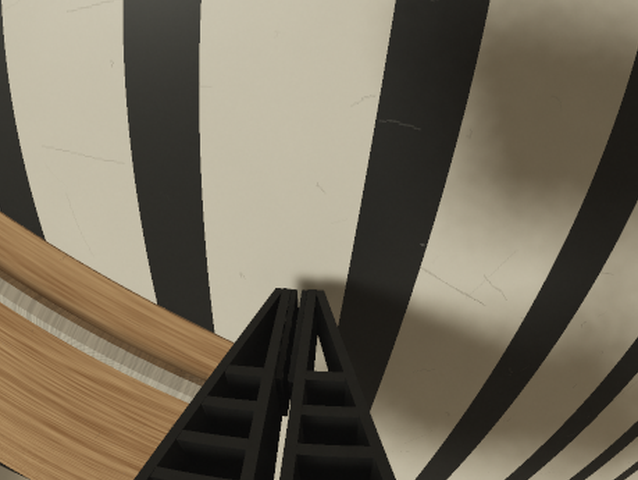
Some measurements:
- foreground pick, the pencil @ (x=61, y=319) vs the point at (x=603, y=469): the pencil @ (x=61, y=319)
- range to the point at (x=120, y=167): 8 cm
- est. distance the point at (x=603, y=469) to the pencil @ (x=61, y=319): 27 cm
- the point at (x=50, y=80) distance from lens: 7 cm
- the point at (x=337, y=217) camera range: 8 cm
